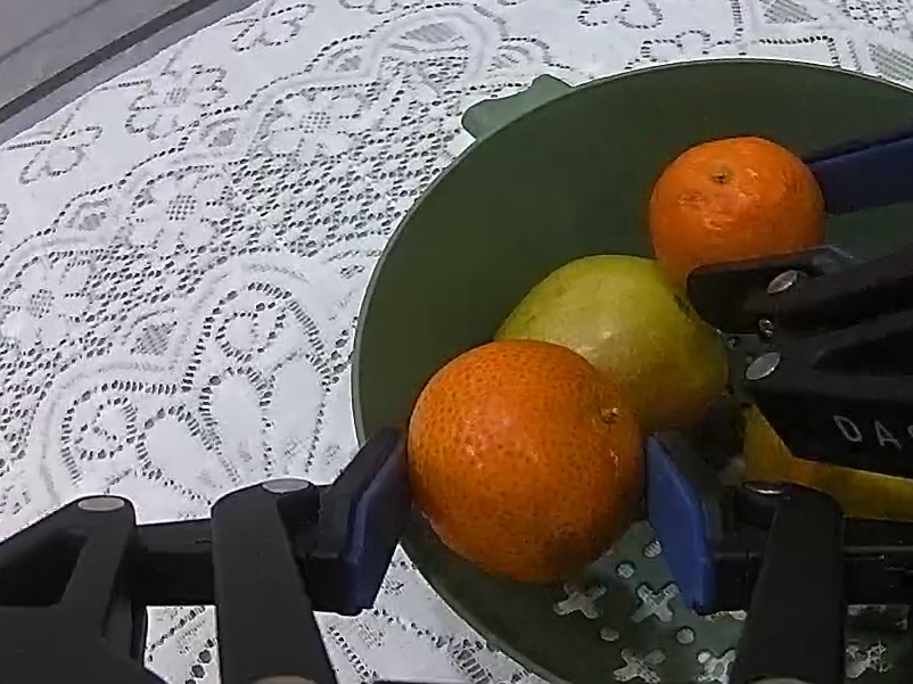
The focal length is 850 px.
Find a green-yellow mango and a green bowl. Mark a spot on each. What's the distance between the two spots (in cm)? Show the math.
Green-yellow mango: at (624, 334), depth: about 21.8 cm
Green bowl: at (533, 197), depth: about 24.9 cm
Offset across the image: about 4.4 cm
Depth offset = 24.9 - 21.8 = 3.1 cm
Straight-line distance = sqrt(offset across the image^2 + depth offset^2) = sqrt(4.4^2 + 3.1^2) = 5.4 cm
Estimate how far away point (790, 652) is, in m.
0.068
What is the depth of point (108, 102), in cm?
43.3
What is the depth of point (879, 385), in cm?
11.6
